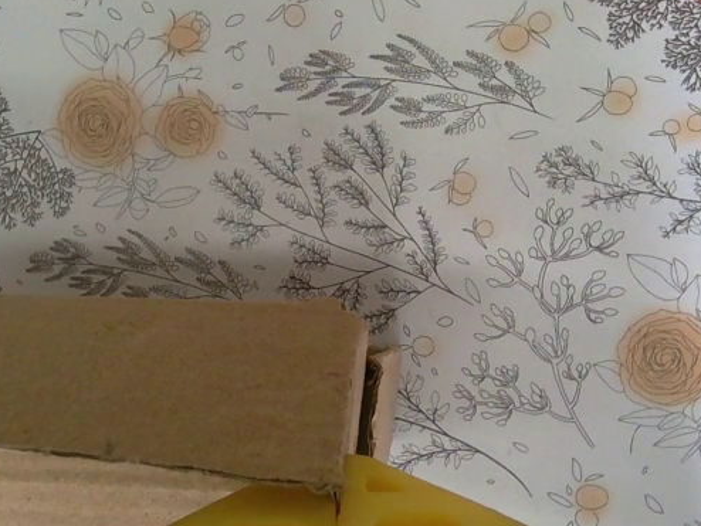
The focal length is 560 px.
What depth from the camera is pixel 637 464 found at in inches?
9.01

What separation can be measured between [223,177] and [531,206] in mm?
130

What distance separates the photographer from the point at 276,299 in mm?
240

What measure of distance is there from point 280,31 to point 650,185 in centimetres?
16.2

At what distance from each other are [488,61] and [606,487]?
181mm

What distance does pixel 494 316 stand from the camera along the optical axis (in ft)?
0.76

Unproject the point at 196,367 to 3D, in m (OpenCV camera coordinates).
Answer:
(-0.025, 0.017, 0.089)

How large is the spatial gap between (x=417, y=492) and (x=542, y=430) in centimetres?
17.6

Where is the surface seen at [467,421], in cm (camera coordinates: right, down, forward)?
(4.9, 6.7, 23.5)

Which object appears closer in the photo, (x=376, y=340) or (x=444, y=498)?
(x=444, y=498)

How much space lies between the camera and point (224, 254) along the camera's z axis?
24.1 cm

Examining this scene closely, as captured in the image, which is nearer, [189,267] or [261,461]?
[261,461]

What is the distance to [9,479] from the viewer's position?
9.4 centimetres

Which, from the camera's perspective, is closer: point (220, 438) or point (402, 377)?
point (220, 438)

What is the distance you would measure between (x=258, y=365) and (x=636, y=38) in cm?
20.8

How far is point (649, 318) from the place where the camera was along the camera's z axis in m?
0.23

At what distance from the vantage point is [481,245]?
0.755 feet

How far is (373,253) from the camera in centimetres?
23.5

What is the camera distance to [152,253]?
245 millimetres

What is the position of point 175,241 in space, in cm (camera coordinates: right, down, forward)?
(-7.8, -0.9, 24.3)

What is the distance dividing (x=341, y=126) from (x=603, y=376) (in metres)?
0.15
